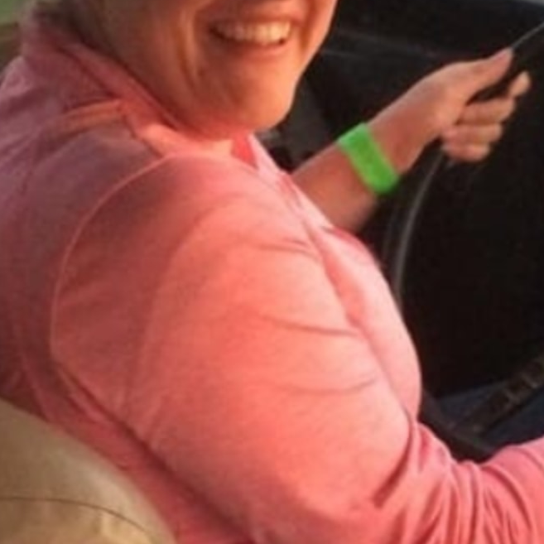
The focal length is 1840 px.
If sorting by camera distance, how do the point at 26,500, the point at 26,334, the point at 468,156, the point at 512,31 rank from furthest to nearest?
1. the point at 512,31
2. the point at 468,156
3. the point at 26,334
4. the point at 26,500

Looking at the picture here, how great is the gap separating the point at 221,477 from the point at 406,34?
4.60 ft

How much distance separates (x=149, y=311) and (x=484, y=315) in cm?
121

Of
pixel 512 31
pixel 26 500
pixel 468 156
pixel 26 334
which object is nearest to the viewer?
pixel 26 500

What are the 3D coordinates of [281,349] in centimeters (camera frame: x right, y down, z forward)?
(1, 5, 112)

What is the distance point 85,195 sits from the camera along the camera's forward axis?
1.15 metres

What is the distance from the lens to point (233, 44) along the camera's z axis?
1.27m

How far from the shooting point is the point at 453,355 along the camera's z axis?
2.30 meters

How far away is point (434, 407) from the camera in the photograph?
1618 millimetres

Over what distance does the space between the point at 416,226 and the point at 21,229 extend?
725mm

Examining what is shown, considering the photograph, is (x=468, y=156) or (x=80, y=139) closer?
(x=80, y=139)

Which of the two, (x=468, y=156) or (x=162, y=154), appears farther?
(x=468, y=156)

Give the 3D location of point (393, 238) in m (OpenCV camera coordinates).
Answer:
(0.12, -0.03, 1.77)

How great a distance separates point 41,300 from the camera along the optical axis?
115 cm

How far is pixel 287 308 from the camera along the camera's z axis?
3.73 feet

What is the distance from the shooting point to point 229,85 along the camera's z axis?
127cm

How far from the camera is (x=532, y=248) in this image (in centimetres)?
219

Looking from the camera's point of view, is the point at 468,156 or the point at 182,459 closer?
the point at 182,459

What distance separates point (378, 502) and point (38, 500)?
0.26m

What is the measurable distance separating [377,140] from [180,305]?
711 mm

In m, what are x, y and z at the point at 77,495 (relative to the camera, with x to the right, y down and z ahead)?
(-0.11, 0.12, 1.00)

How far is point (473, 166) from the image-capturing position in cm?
219

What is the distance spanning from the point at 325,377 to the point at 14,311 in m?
0.20
